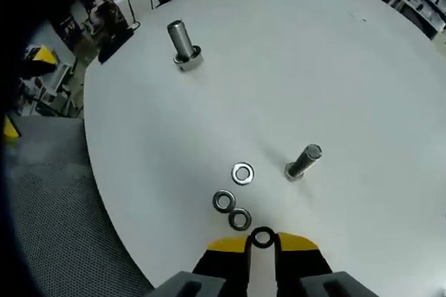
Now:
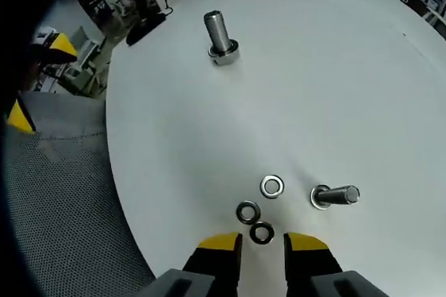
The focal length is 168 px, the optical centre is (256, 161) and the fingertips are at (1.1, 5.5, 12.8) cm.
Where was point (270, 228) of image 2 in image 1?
[247, 214]
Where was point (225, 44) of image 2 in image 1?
[189, 50]
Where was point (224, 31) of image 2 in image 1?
[186, 38]
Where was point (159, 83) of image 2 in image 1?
[131, 95]
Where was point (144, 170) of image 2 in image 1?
[124, 176]
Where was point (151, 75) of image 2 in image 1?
[124, 87]
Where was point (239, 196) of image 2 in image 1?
[213, 187]
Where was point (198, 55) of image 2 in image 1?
[165, 64]
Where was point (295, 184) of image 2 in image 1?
[265, 164]
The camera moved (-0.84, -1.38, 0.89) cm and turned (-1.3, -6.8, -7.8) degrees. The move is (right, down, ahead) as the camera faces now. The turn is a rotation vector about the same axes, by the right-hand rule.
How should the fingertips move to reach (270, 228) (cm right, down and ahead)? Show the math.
In image 1: (247, 214)
Lens distortion: too large to triangulate
Depth ≈ 12.6 cm
Right of the camera ≈ 1.1 cm
Down from the camera ≈ 5.4 cm
From the fingertips = (right, down, depth) - fingertips = (1.1, 5.4, 12.6) - (1.1, 5.5, 12.8) = (0.0, -0.1, -0.2) cm
Is that point where the fingertips would close? yes
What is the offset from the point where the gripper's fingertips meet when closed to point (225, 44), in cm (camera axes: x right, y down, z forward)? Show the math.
In image 1: (189, 50)
Lens distortion: too large to triangulate
Depth ≈ 14.9 cm
Right of the camera ≈ -3.4 cm
Down from the camera ≈ -12.8 cm
From the fingertips = (right, down, depth) - fingertips = (-3.4, -12.8, 14.9) - (1.1, 5.5, 12.8) = (-4.5, -18.3, 2.1) cm
Is that point where the fingertips would close? no
